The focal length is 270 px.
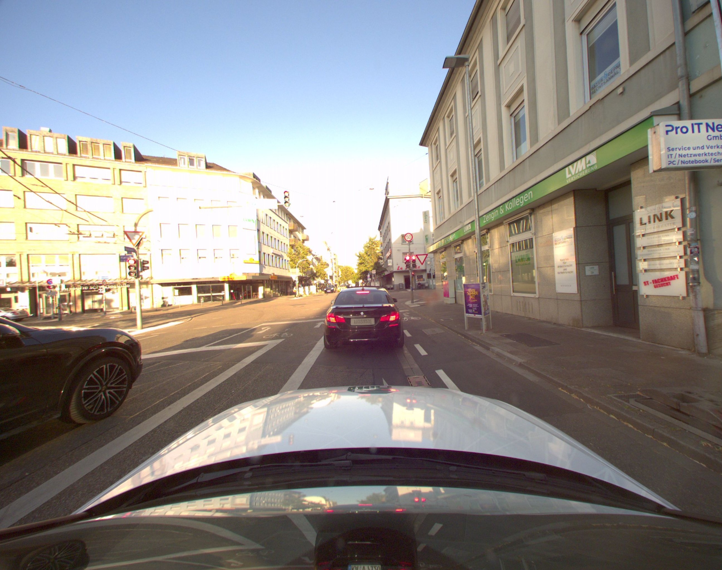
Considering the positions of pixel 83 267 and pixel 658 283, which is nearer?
pixel 658 283

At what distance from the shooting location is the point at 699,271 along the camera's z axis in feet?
13.5

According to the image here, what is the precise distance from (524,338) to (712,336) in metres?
2.52

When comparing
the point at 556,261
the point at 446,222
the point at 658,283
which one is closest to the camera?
the point at 658,283

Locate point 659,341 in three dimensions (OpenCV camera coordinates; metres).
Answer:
(5.10, 0.99, 4.70)

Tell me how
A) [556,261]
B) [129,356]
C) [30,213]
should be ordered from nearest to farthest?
[129,356] < [556,261] < [30,213]

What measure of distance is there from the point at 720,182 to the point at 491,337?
4124 millimetres

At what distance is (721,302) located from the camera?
12.8 ft

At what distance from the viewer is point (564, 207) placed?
6.72 meters

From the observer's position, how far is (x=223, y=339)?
26.4 feet

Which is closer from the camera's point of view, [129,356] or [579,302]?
[129,356]

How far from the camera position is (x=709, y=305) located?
13.2 feet

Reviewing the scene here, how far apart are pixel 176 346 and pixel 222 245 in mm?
30418

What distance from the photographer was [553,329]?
6575mm

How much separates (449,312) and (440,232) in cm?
786

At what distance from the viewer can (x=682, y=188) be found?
13.6 feet

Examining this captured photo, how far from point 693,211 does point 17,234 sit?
45.8m

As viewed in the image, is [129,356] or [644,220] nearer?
[129,356]

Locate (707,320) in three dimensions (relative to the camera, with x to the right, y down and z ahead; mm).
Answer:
(5036, 541, 3983)

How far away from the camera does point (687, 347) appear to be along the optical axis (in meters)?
4.29

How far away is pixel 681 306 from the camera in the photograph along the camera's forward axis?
434 centimetres

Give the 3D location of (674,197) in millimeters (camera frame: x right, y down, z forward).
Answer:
(4965, -1364, 4346)

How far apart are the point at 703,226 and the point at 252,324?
40.6ft
